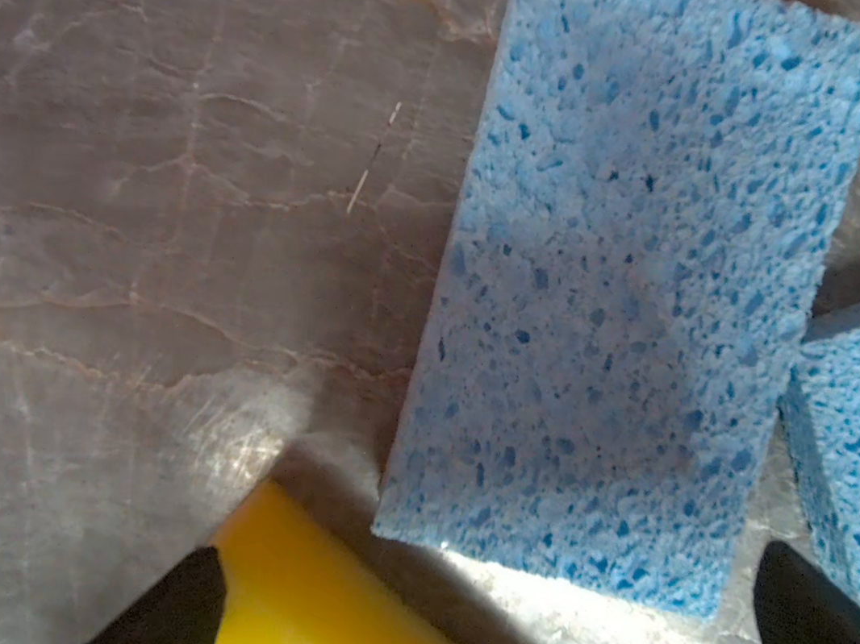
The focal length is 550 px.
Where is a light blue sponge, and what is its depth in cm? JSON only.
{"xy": [680, 100], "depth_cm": 11.0}
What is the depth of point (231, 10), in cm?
11.6
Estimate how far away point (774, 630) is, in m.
0.091
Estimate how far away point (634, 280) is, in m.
0.113
